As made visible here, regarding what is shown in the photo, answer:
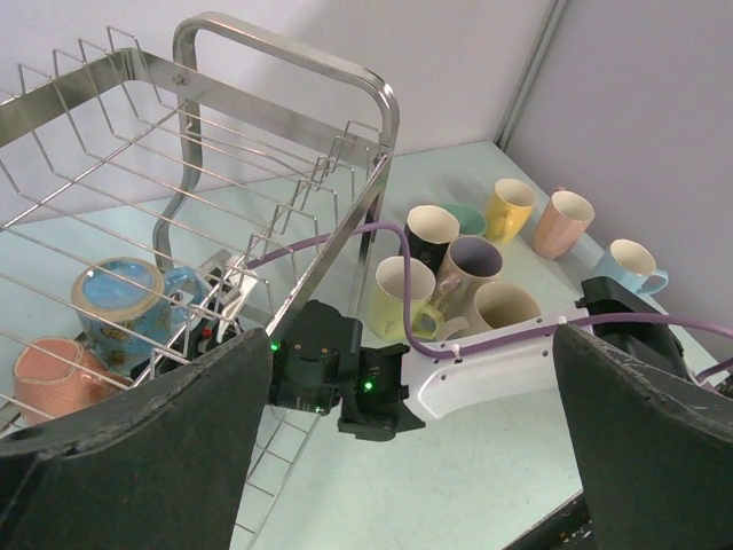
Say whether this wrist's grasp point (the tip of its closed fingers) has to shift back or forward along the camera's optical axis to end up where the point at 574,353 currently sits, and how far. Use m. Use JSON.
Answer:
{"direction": "back", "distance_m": 0.025}

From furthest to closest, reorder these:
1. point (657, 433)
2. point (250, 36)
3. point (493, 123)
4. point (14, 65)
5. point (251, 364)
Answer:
point (493, 123)
point (14, 65)
point (250, 36)
point (251, 364)
point (657, 433)

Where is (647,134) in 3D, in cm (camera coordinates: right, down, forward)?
(51.9, -25.9, 85.8)

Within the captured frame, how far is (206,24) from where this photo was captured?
1.313 ft

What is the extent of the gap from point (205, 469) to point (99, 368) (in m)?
0.466

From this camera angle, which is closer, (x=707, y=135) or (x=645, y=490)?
(x=645, y=490)

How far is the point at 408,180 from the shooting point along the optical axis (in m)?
0.993

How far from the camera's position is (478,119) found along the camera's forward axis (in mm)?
1091

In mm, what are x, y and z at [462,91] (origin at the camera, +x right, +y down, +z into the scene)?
(198, -378, 997)

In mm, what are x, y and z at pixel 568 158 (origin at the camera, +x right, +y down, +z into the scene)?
(439, -252, 1028)

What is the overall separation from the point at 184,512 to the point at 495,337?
1.177ft

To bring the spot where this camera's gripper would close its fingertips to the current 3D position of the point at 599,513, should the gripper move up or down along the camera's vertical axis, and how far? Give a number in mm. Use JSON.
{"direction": "down", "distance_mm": 37}

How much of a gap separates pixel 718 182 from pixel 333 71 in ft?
2.397

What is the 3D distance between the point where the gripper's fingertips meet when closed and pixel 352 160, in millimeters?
296

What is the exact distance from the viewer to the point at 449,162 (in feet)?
3.489

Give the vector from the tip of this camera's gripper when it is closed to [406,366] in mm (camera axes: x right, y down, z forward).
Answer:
(23, 63, 290)

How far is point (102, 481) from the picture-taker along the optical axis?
74 mm

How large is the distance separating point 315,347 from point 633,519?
0.327 meters

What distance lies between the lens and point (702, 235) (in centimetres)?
81.8

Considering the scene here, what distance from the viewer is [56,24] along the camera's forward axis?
0.608 metres

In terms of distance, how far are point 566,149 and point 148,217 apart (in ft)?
2.701

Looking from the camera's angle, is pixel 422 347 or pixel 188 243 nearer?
pixel 422 347

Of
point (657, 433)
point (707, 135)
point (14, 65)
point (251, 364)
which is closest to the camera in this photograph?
point (657, 433)

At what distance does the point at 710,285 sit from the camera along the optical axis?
2.724 feet

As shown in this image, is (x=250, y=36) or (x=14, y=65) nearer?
(x=250, y=36)

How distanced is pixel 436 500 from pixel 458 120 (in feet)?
2.551

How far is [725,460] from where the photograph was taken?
6.2 centimetres
